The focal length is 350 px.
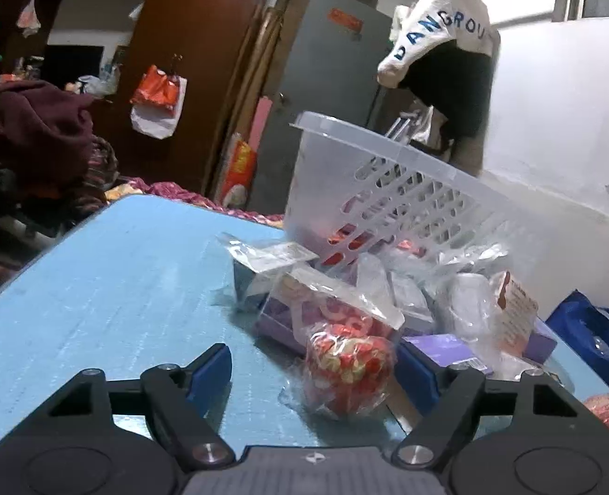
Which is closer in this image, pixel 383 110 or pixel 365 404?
pixel 365 404

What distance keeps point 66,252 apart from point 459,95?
1.395m

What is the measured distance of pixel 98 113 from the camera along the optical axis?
1.996 meters

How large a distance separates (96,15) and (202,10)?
1.124m

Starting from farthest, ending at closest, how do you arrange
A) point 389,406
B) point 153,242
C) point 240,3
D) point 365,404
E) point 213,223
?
point 240,3, point 213,223, point 153,242, point 389,406, point 365,404

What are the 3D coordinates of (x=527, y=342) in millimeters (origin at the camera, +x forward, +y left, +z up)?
(241, -188, -77)

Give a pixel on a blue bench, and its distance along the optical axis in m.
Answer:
(93, 276), 0.192 m

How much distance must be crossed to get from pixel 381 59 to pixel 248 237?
2693 millimetres

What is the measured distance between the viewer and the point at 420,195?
25.1 centimetres

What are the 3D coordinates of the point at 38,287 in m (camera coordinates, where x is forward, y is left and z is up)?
(0.160, 0.157, -0.021)

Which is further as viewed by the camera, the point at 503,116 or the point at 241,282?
the point at 503,116

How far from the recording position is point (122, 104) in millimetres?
2011

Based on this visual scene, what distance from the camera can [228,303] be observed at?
0.725 ft

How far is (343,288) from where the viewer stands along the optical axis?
190 mm

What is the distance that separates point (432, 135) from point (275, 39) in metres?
1.747

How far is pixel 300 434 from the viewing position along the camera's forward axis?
0.138m

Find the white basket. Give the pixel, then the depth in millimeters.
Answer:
(359,182), 249 millimeters

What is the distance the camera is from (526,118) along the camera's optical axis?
99.4 centimetres

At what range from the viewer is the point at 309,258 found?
0.244m
